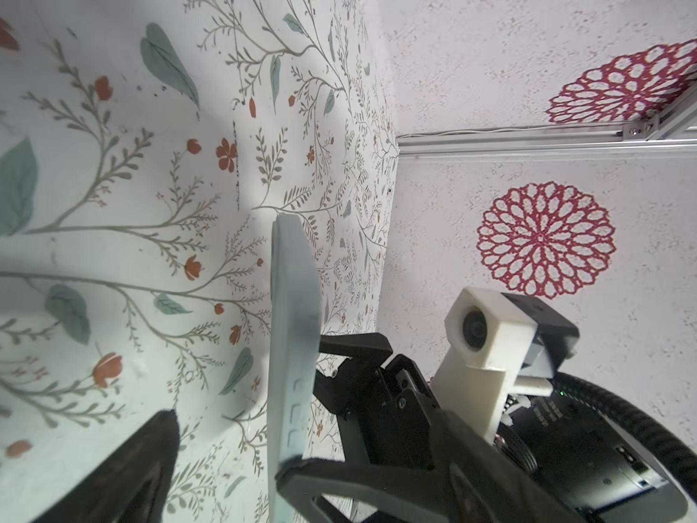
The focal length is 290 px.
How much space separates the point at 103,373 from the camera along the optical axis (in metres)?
0.101

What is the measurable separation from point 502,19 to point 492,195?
0.995 ft

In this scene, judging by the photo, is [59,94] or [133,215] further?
[133,215]

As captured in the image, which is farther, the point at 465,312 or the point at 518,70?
the point at 518,70

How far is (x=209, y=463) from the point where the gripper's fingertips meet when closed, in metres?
0.113

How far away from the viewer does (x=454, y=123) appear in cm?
63.0

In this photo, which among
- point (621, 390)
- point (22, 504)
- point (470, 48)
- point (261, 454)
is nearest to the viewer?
point (22, 504)

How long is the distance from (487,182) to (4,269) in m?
0.706

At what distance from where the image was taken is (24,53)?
0.072 meters

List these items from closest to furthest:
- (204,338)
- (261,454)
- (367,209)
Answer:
(204,338), (261,454), (367,209)

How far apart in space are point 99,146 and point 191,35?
0.068 meters

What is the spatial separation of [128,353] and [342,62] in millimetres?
296

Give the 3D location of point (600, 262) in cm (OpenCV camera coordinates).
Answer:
(43.8, 0.1, 58.3)

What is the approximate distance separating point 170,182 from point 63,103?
43mm

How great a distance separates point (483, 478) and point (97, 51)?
0.167 meters

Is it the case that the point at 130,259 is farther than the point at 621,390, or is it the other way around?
the point at 621,390

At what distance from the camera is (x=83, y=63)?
86 millimetres

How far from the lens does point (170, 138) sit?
0.392 ft

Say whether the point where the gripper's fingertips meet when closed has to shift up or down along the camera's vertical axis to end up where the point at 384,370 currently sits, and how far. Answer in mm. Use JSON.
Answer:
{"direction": "down", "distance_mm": 21}

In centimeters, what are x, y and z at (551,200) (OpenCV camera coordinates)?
(37.9, -10.9, 61.4)

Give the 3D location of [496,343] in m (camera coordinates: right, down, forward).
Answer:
(0.060, 0.032, 0.132)

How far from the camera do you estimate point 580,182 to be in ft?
1.980

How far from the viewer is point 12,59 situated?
0.070 meters

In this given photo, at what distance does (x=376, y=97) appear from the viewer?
40.4 cm

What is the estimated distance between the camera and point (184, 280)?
133 millimetres

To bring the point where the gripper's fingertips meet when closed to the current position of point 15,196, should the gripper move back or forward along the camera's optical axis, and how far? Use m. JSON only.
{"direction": "back", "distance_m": 0.022}

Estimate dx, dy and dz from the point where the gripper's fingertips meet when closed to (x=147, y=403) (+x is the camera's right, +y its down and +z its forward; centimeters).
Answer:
(-7.6, 0.9, 2.5)
